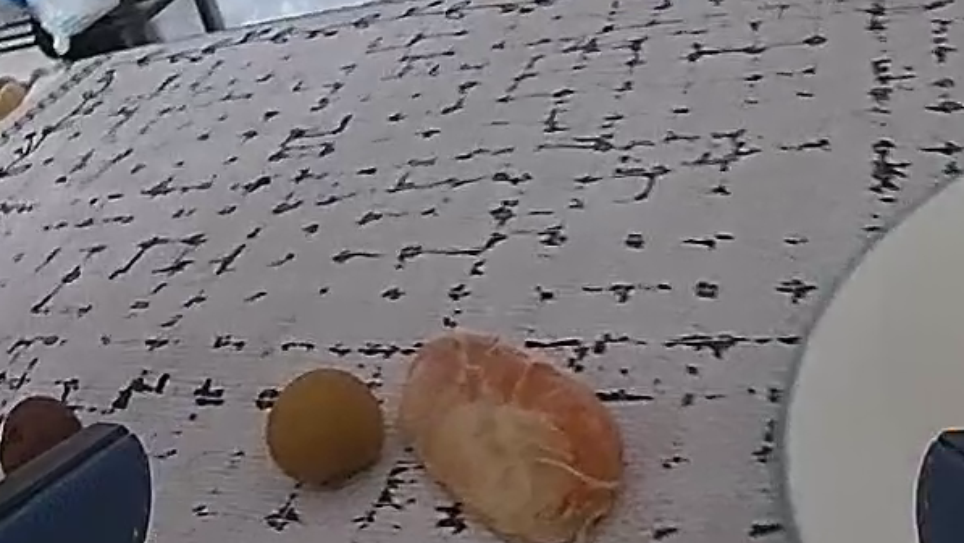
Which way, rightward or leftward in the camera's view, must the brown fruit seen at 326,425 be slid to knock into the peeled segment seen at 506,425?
Rightward.
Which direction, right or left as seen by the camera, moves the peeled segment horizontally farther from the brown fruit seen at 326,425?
Right.
